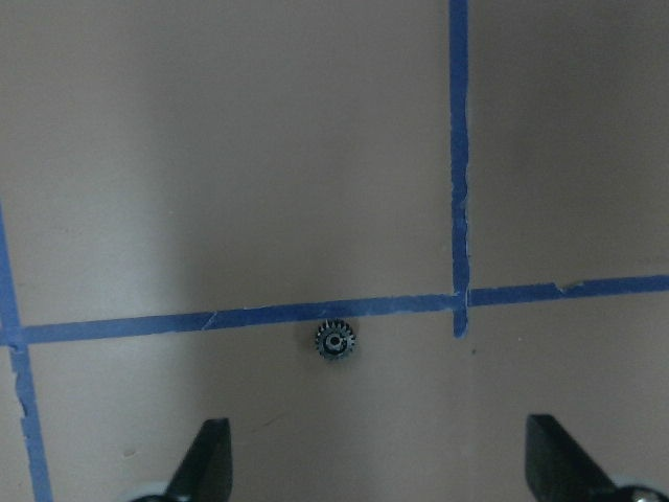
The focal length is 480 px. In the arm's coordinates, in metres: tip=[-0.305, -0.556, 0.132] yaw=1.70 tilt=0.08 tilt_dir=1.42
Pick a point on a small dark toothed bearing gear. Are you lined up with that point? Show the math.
Small dark toothed bearing gear: at (336, 339)
Spot straight below the gripper: (346, 332)
Gap right in the image ≈ -0.006 m
Gap up in the image ≈ -0.005 m
Image right, in the arm's axes = (cos(yaw), sin(yaw)) = (cos(1.70), sin(1.70)) = (-0.129, 0.992)
Image up, in the arm's axes = (-sin(yaw), cos(yaw)) = (-0.992, -0.129)
Move = gap right × image right + gap up × image up = -0.006 × (-0.129, 0.992) + (-0.005) × (-0.992, -0.129) = (0.006, -0.005) m
New position = tip + move = (-0.305, -0.556) + (0.006, -0.005) = (-0.299, -0.561) m
Distance to move = √(0.006² + (-0.005)²) = 0.008 m
Lined up (within 0.02 m)? 0.008 < 0.02, so yes
